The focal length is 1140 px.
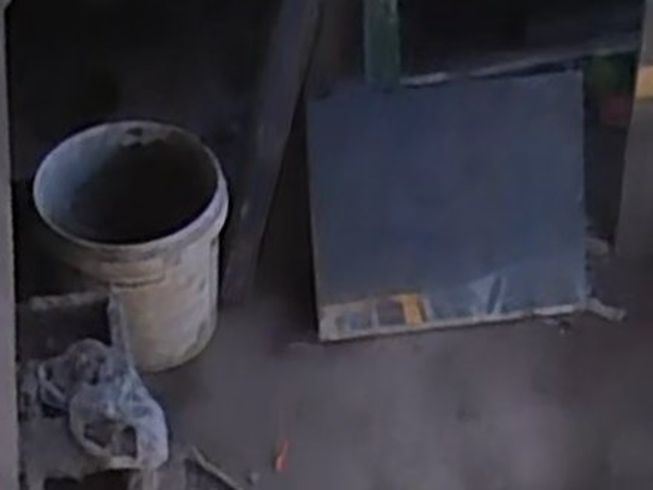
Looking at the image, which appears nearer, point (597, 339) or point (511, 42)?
point (597, 339)

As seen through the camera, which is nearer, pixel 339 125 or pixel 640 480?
pixel 640 480

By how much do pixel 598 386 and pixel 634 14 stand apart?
3.927ft

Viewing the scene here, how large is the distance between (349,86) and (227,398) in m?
0.545

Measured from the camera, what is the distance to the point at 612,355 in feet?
6.395

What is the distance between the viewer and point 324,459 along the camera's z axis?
5.825 feet

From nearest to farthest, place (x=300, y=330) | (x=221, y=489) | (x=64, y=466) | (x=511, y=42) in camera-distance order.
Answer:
(x=64, y=466), (x=221, y=489), (x=300, y=330), (x=511, y=42)

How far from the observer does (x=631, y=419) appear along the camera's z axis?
1874mm

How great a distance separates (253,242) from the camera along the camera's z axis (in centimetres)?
192.4

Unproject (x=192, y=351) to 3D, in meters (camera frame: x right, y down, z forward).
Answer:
(-0.222, 0.175, 1.879)

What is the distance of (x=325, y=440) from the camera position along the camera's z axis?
1.795 metres

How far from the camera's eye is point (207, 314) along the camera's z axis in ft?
6.063

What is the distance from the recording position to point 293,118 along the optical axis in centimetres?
186.8

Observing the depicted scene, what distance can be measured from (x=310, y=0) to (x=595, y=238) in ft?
2.407

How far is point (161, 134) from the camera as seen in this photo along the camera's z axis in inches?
73.57

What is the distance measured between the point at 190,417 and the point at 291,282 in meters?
0.313

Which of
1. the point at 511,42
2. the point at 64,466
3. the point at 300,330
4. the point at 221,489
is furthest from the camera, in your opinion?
the point at 511,42

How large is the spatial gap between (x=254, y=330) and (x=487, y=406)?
1.316ft

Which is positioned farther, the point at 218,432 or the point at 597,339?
the point at 597,339

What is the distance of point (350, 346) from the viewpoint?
1.896 m

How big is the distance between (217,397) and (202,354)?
8.9cm

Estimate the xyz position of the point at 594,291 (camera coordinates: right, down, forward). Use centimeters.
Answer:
(46.8, 8.3, 203.2)

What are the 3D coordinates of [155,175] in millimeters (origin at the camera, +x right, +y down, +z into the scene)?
(-286, -115, 1906)
